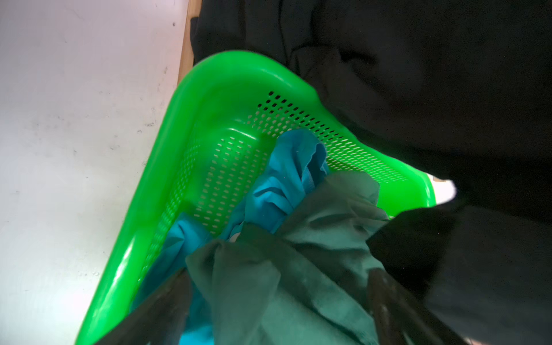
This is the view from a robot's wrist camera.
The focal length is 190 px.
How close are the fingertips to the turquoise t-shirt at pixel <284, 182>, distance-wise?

0.114 m.

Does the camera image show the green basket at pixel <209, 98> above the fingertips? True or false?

True.

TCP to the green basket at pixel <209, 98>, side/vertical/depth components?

0.053 m left; 0.066 m up; 0.097 m forward.

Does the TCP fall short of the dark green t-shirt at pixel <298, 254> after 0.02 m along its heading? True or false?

True.

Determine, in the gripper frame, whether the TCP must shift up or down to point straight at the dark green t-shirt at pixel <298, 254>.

Down.

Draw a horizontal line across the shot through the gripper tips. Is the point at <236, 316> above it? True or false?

False.

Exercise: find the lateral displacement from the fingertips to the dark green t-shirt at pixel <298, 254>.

0.017 m right.

